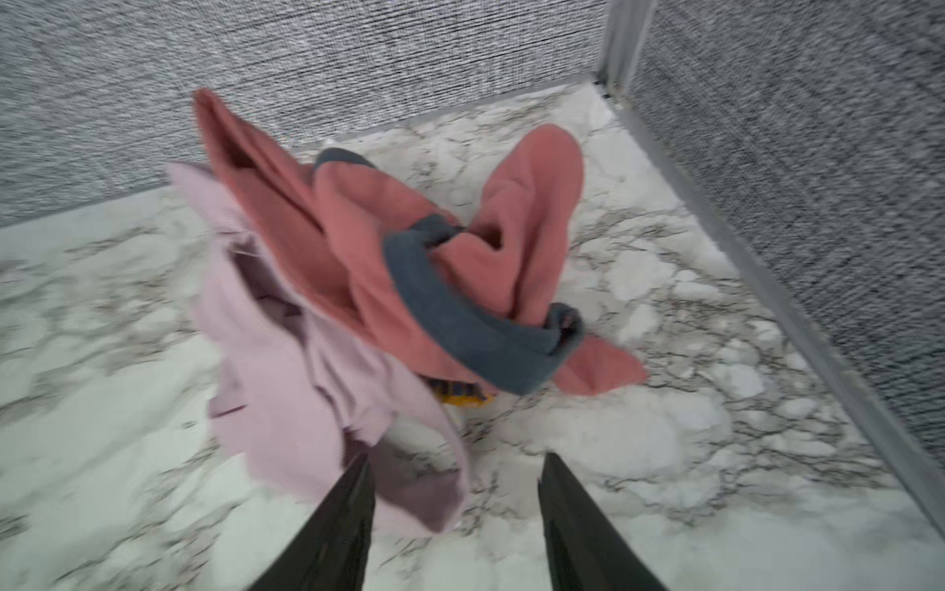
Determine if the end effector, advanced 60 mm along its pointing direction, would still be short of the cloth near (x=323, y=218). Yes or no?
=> yes
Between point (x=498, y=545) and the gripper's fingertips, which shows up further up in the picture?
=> the gripper's fingertips
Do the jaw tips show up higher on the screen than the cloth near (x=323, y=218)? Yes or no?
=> no
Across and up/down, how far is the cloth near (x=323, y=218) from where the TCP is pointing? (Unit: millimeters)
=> left: 65 mm, up: 41 mm
